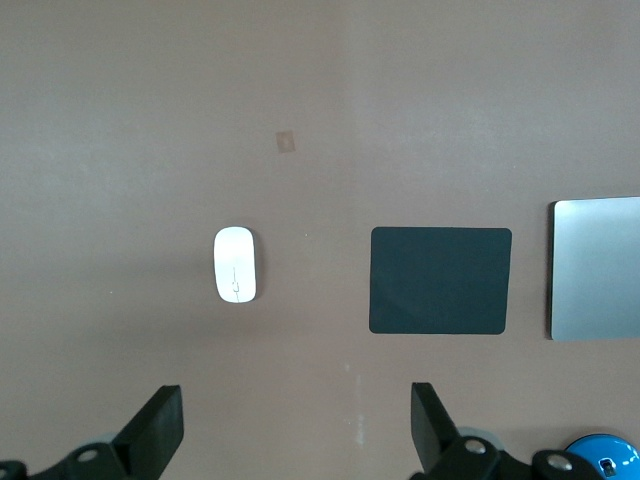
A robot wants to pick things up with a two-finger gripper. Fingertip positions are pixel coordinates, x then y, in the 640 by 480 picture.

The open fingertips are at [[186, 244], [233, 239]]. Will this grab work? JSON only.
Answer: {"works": false, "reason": "finger_hits_object"}

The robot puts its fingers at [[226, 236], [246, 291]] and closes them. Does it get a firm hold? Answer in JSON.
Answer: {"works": false, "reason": "too_narrow"}

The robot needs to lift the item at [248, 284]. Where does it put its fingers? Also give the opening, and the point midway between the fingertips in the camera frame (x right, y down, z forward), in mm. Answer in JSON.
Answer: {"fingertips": [[210, 264], [263, 263]], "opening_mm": 78, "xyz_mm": [-128, 29, 574]}

